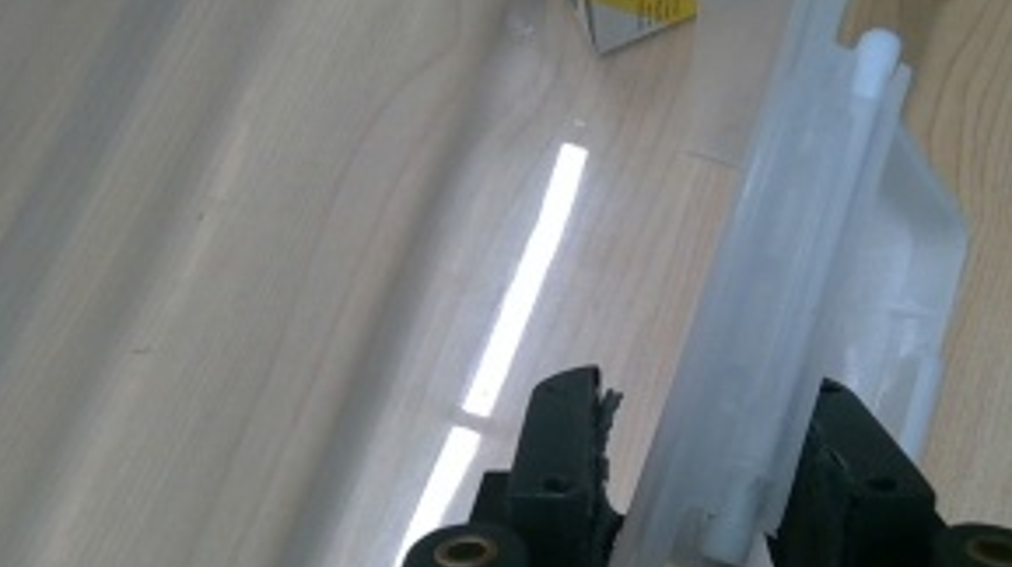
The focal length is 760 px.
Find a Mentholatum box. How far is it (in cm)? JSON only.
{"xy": [635, 12], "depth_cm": 18.7}
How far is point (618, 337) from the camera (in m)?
0.183
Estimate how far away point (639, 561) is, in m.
0.074
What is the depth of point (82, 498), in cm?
18.3
